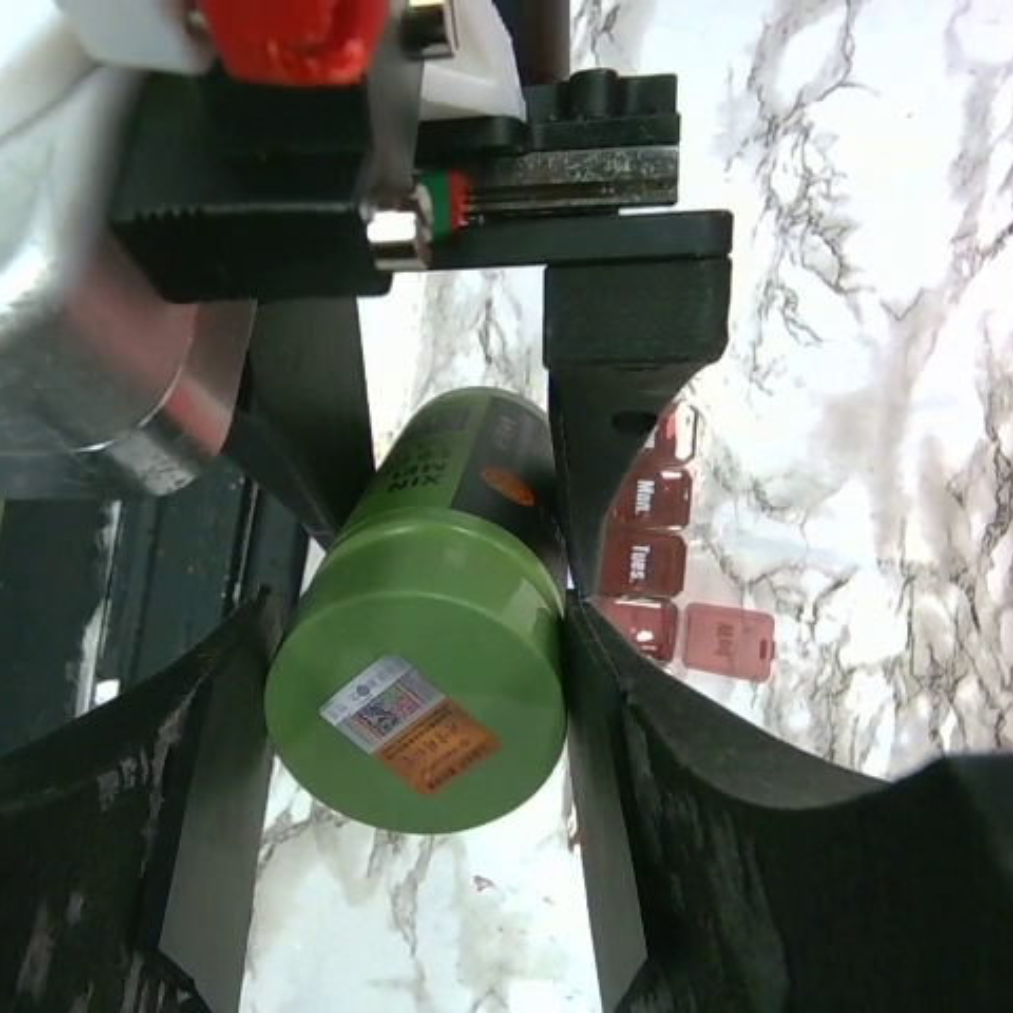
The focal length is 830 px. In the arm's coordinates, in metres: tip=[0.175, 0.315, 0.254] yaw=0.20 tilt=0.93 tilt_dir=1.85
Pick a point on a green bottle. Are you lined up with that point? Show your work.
Green bottle: pixel (412, 695)
Spot straight below the gripper: (423, 620)
Error right in the picture ≈ 0.000 m
Error up in the picture ≈ -0.010 m
Picture right, in the arm's axes = (cos(yaw), sin(yaw)) = (cos(0.20), sin(0.20)) = (0.980, 0.199)
Picture up, in the arm's axes = (-sin(yaw), cos(yaw)) = (-0.199, 0.980)
Move = error right × picture right + error up × picture up = 0.000 × (0.980, 0.199) + (-0.010) × (-0.199, 0.980) = (0.002, -0.010) m
Goal = tip + move = (0.175, 0.315) + (0.002, -0.010) = (0.177, 0.305) m
Length of the move = √(0.002² + (-0.010)²) = 0.010 m
Lined up (within 0.02 m)? 0.010 < 0.02, so yes
